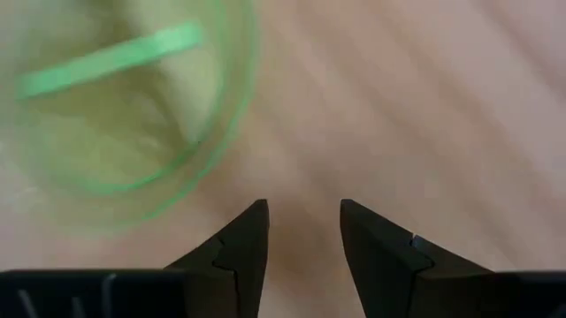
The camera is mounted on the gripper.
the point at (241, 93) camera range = 129 mm
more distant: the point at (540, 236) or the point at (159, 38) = the point at (159, 38)
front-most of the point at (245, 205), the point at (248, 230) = the point at (248, 230)
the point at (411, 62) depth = 119 mm
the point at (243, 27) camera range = 131 mm
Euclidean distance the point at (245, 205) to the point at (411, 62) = 93 mm
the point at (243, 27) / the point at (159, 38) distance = 42 mm
